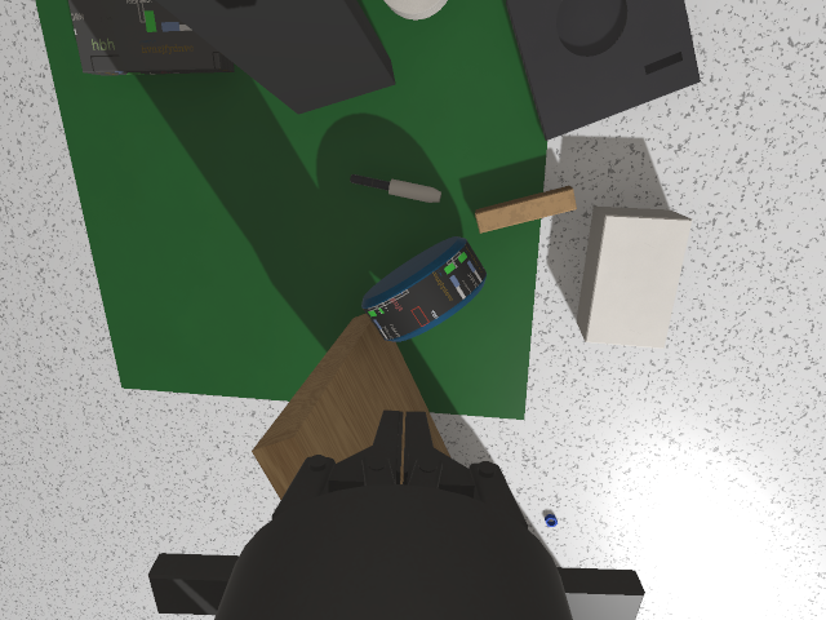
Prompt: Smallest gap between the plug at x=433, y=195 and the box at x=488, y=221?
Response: 2.7 cm

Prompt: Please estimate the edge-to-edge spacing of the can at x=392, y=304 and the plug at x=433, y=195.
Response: 2.8 cm

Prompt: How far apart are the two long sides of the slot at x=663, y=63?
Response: 0.5 cm

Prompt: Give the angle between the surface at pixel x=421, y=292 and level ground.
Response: 12 degrees

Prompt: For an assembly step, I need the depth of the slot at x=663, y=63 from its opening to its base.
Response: 0.4 cm

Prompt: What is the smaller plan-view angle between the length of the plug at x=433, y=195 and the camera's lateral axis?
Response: 11 degrees

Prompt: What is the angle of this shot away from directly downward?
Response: 21 degrees

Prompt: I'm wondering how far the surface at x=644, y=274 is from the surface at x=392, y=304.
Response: 16.4 cm

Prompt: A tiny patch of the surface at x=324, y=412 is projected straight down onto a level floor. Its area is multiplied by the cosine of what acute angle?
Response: 90 degrees

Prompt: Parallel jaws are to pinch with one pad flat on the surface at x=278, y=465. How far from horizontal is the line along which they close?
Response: 90 degrees

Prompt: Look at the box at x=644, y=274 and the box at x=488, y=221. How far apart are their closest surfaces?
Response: 1.4 cm

